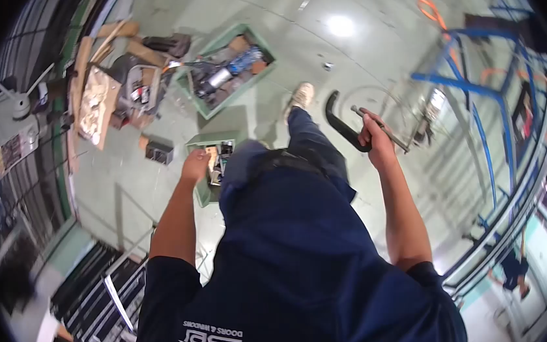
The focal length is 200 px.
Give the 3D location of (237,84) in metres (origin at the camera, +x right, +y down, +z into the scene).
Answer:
(-0.209, -0.503, 1.084)

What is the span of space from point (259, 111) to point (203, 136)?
420 mm

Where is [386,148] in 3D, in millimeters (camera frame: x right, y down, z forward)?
(254, -52, 399)

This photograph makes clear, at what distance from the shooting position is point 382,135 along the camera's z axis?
1.330 feet

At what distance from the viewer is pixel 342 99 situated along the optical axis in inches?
46.83

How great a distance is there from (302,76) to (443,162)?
1.558 m

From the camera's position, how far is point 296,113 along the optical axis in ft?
3.254

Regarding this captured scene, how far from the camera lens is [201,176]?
1.763ft

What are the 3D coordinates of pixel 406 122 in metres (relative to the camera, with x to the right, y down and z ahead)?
(0.992, -0.374, 1.232)

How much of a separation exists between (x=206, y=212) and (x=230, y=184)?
50.08 inches

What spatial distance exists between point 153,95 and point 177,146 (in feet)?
1.598

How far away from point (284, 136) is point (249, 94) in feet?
1.150

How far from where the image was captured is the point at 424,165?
4.499 ft

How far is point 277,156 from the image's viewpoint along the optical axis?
1.697 feet

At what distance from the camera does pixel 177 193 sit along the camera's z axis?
43.9 cm

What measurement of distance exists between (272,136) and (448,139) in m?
1.563

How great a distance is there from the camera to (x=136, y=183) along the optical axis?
4.822ft

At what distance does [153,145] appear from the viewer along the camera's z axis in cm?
130.0
